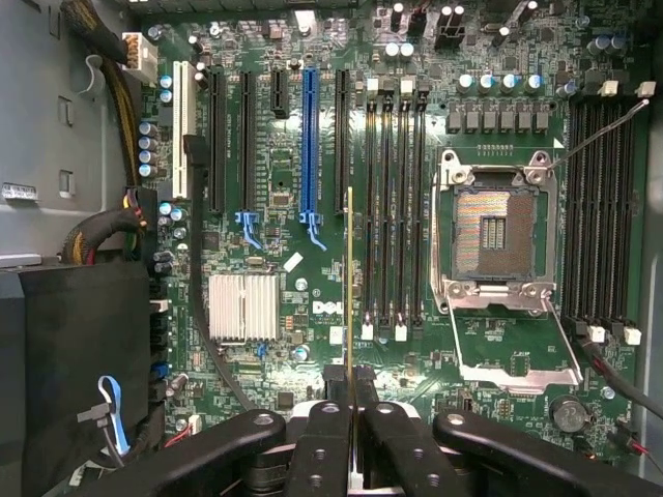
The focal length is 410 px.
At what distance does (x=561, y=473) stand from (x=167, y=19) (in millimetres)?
313

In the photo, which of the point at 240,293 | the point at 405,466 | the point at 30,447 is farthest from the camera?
the point at 240,293

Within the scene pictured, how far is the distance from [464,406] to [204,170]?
223 millimetres

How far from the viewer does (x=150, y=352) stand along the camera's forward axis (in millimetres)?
268

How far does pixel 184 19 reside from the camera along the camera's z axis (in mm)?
266

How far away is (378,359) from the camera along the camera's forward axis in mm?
266

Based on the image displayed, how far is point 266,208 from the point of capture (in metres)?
0.268

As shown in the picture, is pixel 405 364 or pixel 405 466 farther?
pixel 405 364

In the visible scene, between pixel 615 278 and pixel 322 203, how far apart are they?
18.7 centimetres

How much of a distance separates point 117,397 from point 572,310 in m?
0.258

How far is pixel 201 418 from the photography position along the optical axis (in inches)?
10.96

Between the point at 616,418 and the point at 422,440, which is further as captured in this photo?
the point at 616,418

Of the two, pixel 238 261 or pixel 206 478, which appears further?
pixel 238 261

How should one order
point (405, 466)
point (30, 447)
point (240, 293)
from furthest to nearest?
point (240, 293)
point (30, 447)
point (405, 466)

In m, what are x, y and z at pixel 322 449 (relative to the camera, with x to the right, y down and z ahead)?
(-0.002, 0.041, 0.086)

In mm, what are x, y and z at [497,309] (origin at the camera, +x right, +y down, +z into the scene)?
(106, 35, 258)

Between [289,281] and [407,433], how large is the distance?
0.180 meters

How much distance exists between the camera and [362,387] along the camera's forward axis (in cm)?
13.3

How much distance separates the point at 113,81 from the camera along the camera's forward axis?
243 mm

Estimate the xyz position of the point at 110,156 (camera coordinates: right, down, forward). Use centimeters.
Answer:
(-13.7, -6.0, 25.2)

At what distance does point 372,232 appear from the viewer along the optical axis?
26.0cm

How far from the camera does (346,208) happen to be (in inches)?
10.06

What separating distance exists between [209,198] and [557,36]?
0.239 m
